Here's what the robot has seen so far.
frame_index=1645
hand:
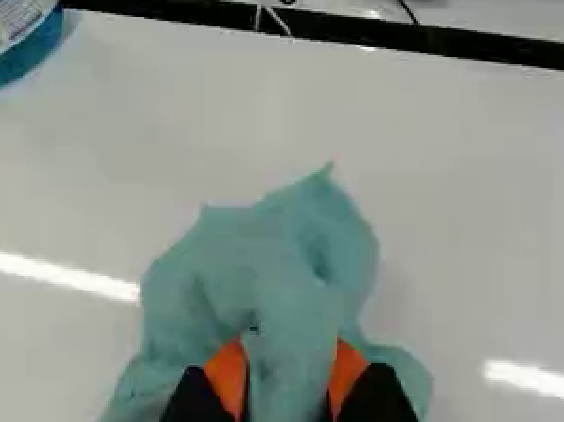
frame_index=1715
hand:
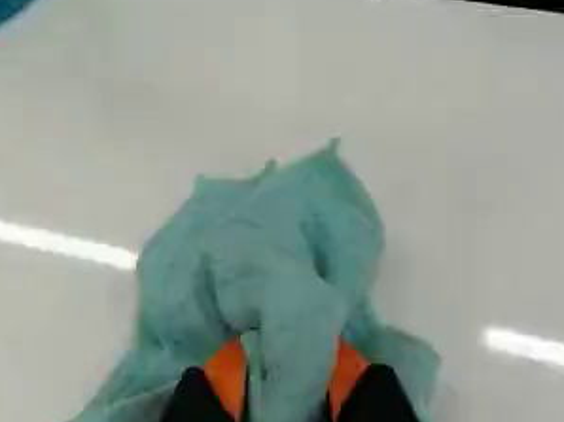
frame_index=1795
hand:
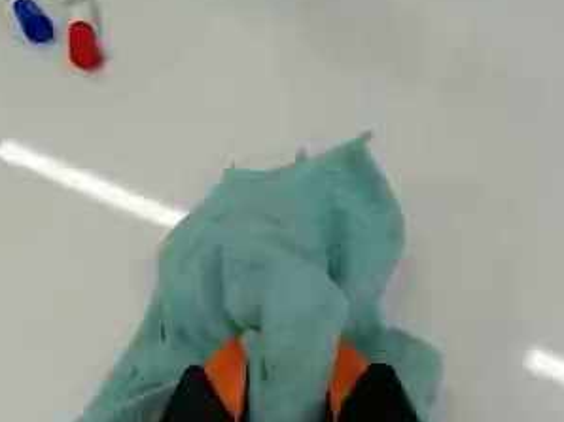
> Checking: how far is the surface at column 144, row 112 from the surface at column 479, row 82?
Approx. 206 millimeters
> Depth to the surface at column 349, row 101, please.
Approx. 286 millimeters
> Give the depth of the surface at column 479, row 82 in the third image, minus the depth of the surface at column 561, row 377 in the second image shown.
97 millimeters
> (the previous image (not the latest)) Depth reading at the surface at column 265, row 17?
Approx. 331 millimeters
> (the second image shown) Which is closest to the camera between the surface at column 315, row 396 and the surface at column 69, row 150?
The surface at column 315, row 396
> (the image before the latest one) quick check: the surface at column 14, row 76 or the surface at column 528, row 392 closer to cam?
The surface at column 528, row 392
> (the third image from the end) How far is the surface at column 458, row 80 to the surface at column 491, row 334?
Approx. 195 millimeters
